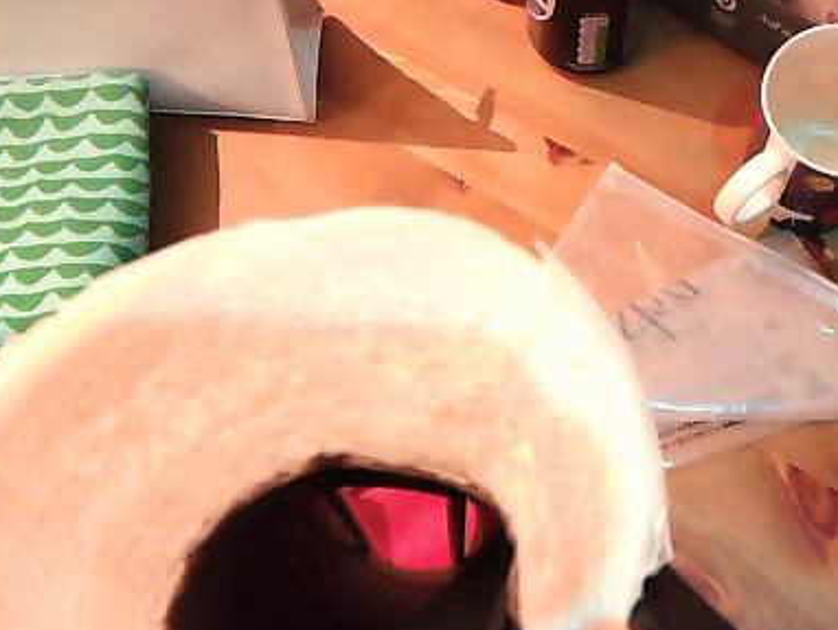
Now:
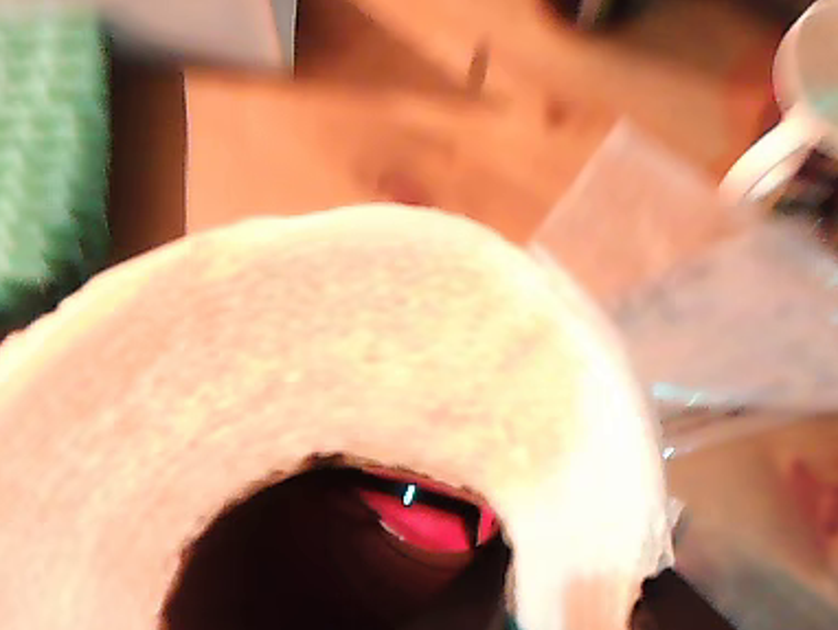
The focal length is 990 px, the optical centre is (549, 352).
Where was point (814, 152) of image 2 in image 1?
[796, 172]
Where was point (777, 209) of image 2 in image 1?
[764, 230]
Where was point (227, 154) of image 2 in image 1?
[253, 195]
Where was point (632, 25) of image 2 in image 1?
[627, 68]
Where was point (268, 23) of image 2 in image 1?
[291, 71]
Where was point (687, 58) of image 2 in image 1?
[679, 95]
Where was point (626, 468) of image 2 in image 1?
moved
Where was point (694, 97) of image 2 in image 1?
[686, 130]
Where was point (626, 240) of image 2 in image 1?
[625, 263]
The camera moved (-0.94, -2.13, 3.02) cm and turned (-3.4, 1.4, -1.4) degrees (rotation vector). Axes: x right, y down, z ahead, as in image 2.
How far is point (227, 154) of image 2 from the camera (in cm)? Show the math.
In image 1: (253, 195)
Lens distortion: small
Corrected for the turn = (253, 195) rotated by (3.4, -1.4, 1.4) degrees = (228, 125)
Shift in y = 125 - 154 = -29 px
Pixels from centre = 125 - 352 = -227 px
Depth = (focal length * move down - pixels from centre * move ahead) / shift = (990 * (-2.13) - (-227) * 3.02) / (-29) = (-2108.7 - (-685.54)) / (-29) = -1423.16 / (-29) = 49.1 cm
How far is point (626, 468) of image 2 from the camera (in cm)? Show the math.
In image 1: it moved, so can't triangulate
Depth by eye ≈ 9.9 cm
